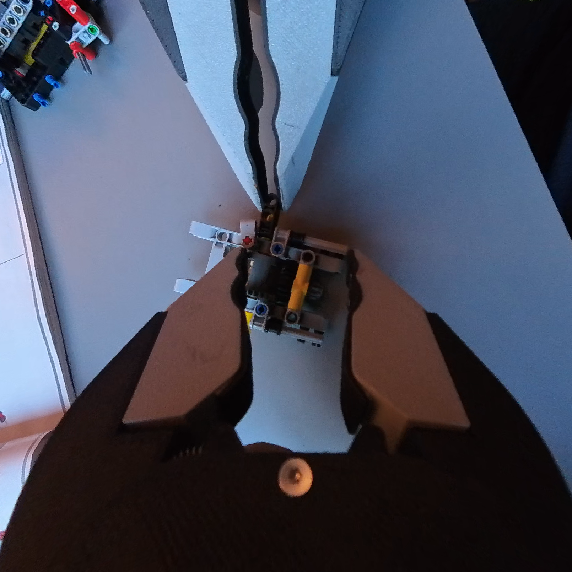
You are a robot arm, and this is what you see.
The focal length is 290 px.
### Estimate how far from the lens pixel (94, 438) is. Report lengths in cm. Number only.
6.2

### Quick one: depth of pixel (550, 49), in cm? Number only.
19.6

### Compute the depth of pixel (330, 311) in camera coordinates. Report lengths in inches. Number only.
6.4

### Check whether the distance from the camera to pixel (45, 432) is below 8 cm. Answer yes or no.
No.

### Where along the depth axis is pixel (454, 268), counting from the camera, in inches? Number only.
5.8

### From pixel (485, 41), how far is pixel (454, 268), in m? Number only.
0.235

